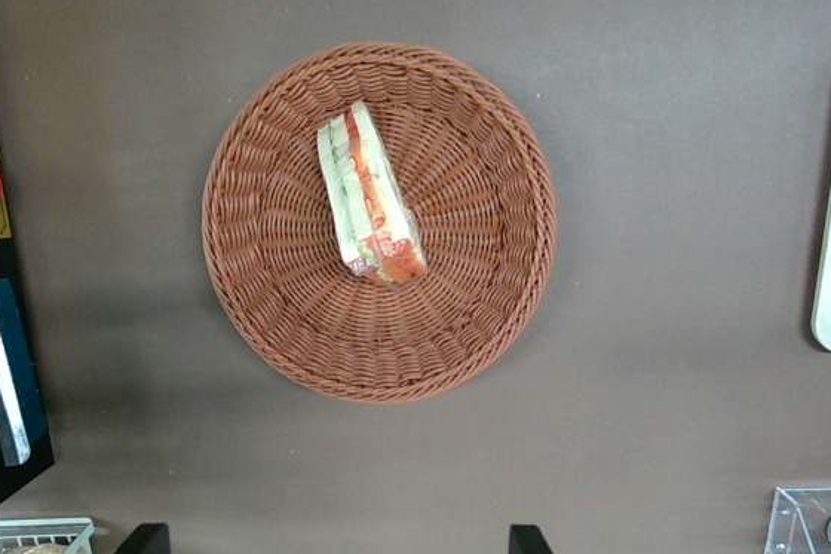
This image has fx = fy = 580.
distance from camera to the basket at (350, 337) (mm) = 548
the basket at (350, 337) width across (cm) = 29
